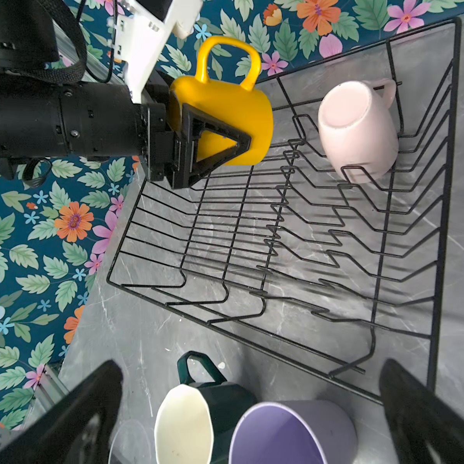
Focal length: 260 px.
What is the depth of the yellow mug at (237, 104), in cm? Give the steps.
True size ~ 9.0 cm
Endpoints: (193, 76), (273, 127)
Apparent size = sqrt((273 - 193)**2 + (127 - 76)**2) = 95 px
Depth = focal length * true size / apparent size = 260 * 9.0 / 95 = 24.6 cm
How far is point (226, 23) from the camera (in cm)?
50.6
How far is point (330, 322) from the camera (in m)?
0.329
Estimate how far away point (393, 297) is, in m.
0.300
